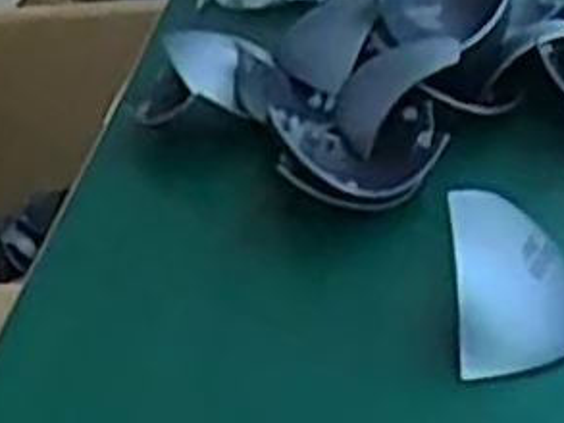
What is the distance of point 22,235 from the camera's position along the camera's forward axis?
3.412ft

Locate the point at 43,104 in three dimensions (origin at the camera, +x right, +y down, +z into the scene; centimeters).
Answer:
(-18.5, -8.3, 104.0)

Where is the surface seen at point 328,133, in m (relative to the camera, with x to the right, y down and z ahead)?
(0.018, -0.030, 0.520)

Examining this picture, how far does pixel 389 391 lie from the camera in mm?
420

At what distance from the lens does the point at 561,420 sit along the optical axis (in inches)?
15.17

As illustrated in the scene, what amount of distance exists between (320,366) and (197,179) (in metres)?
0.118

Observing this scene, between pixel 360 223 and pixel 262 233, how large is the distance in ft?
0.139

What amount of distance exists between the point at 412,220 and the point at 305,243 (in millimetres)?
44

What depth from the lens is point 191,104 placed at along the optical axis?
54.1cm

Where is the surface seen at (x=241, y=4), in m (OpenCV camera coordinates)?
(-0.020, -0.101, 0.656)

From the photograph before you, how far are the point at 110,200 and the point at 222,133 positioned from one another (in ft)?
0.171

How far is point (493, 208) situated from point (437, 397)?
0.064 m

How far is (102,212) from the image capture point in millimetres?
530

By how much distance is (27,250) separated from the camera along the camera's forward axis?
1.034 meters

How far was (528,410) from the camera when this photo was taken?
391 mm

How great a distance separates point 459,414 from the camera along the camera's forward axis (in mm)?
398

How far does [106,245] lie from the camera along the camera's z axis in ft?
1.703
